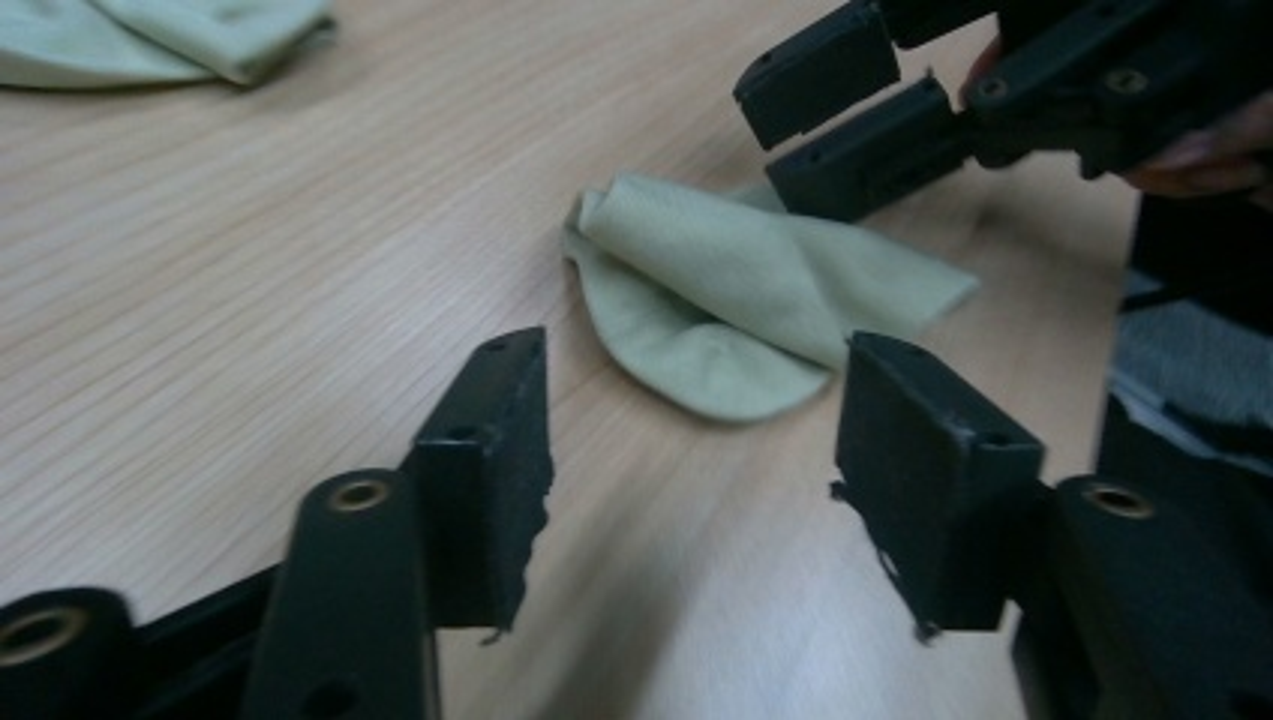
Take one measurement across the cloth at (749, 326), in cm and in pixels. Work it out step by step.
Actual size ≈ 5.0 cm
Edges: (723, 417), (783, 213)
Apparent size = √((783 − 723)² + (417 − 213)²) = 213 px
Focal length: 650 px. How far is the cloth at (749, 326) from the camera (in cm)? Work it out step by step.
Distance from the camera = focal length × actual size ÷ apparent size = 650 × 5.0 ÷ 213 = 15.3 cm
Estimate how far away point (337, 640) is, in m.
0.05
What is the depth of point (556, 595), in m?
0.12
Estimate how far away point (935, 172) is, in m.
0.15
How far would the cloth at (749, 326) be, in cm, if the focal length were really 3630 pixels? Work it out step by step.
Distance from the camera = focal length × actual size ÷ apparent size = 3630 × 5.0 ÷ 213 = 85.2 cm
